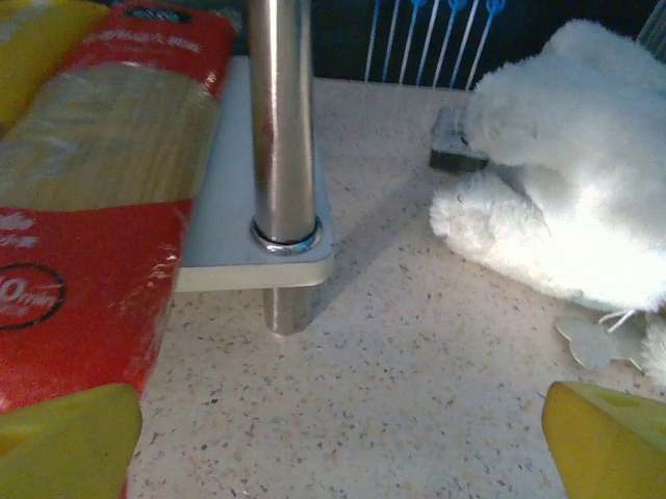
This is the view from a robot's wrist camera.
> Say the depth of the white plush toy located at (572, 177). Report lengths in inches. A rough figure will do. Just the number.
8
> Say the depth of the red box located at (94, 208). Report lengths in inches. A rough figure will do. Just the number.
5
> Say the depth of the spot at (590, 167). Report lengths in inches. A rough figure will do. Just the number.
7
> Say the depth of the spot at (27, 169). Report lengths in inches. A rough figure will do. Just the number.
6
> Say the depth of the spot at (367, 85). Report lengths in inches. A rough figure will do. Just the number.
17
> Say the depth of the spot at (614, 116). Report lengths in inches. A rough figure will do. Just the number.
7
